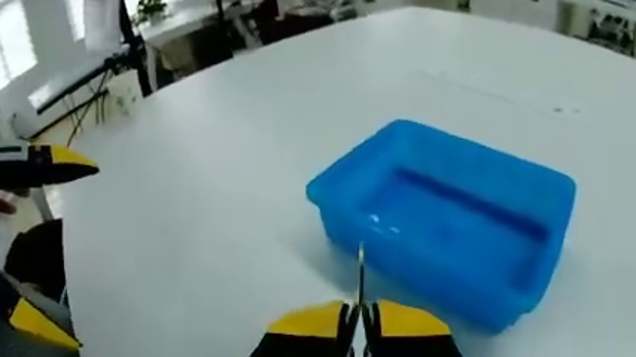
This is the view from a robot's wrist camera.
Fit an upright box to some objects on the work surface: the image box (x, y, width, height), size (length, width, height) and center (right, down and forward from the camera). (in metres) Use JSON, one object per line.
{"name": "blue plastic tray", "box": [307, 120, 269, 212], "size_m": [0.170, 0.122, 0.052], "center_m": [0.092, 0.027, 0.211]}

